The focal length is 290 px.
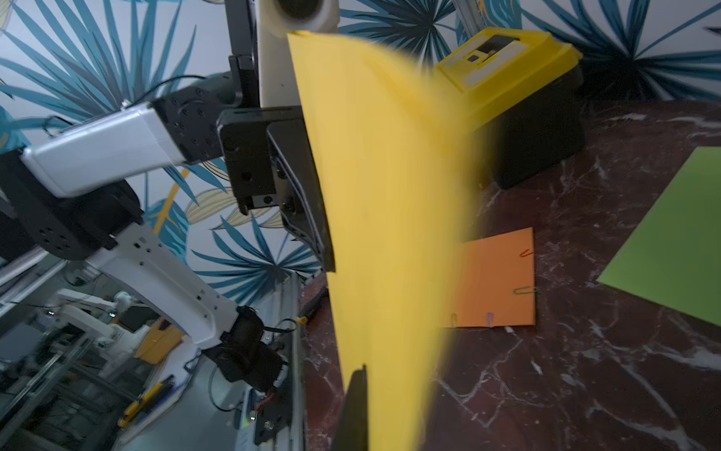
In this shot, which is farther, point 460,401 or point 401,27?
point 401,27

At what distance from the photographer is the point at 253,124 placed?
16.6 cm

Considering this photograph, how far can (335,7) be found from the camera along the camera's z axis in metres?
0.131

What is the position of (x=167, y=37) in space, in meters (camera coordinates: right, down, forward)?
(-0.390, -0.354, 0.581)

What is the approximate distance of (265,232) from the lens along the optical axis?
0.770m

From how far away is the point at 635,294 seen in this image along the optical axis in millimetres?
285

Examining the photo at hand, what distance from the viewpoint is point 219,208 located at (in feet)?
2.366

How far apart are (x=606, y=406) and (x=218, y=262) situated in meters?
0.792

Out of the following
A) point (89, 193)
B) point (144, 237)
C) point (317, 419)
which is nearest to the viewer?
point (89, 193)

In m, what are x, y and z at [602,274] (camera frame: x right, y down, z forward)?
(0.270, 0.050, 0.316)

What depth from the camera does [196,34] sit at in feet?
1.931

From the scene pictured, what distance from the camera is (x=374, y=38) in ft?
2.180

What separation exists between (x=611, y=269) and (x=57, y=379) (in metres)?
2.774

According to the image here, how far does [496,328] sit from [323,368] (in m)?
0.288

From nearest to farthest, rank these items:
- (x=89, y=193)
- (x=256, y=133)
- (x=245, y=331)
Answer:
(x=256, y=133)
(x=89, y=193)
(x=245, y=331)

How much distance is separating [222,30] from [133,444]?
892 millimetres

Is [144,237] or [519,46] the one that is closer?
[144,237]

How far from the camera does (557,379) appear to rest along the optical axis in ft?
0.915

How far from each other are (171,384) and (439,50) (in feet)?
3.463

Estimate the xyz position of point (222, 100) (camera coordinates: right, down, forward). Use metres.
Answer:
(-0.114, -0.096, 0.237)

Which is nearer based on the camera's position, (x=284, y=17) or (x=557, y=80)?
(x=284, y=17)

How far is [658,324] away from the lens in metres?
0.259

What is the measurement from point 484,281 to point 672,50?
411 millimetres
